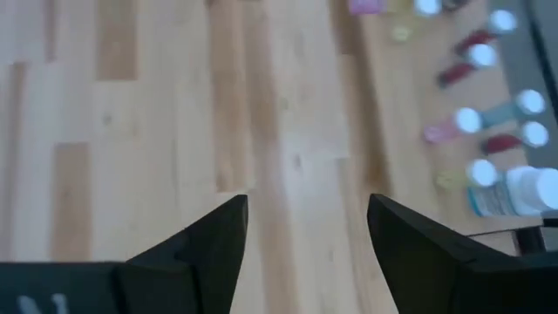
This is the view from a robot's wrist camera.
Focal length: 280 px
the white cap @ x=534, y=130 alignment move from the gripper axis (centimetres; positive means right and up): (26, -2)
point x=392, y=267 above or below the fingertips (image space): below
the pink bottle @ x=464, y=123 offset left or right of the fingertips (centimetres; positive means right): 17
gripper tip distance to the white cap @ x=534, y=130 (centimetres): 32
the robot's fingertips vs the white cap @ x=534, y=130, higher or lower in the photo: lower
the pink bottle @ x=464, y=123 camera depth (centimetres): 29
